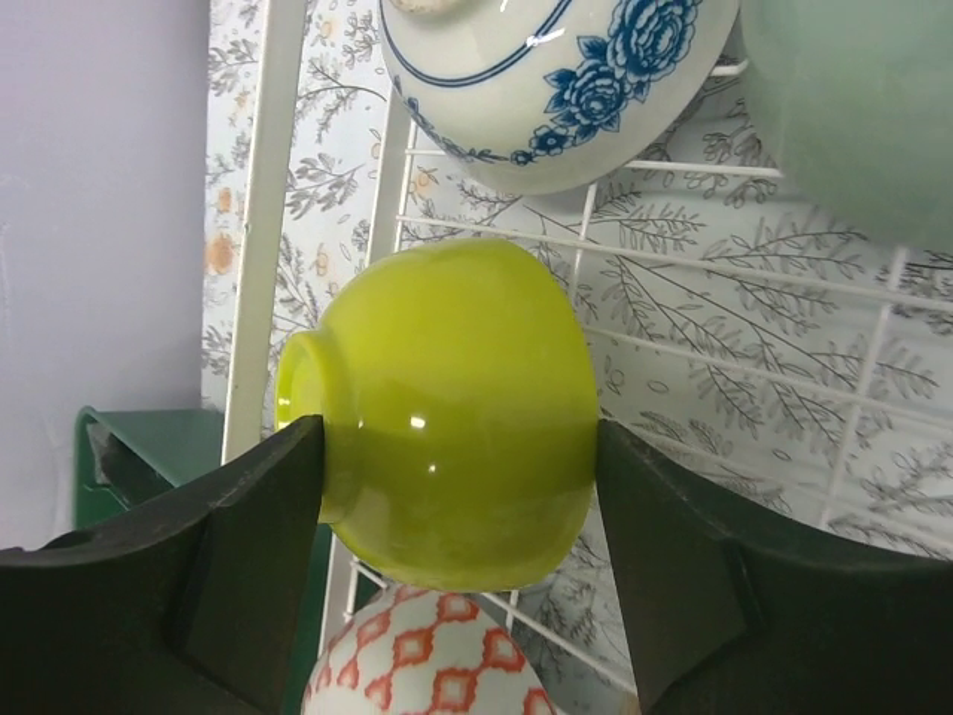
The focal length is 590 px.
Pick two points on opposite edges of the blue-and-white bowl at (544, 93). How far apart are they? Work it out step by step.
True size ≈ 8.4 cm
Edges: (401, 96), (691, 96)
Apparent size = 691 - 401 = 290 px
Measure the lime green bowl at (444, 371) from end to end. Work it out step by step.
True size ≈ 9.0 cm
Edges: (437, 245), (437, 589)
Apparent size = 589 - 245 = 344 px
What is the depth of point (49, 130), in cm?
39.0
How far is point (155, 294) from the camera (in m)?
0.456
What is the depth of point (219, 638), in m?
0.086
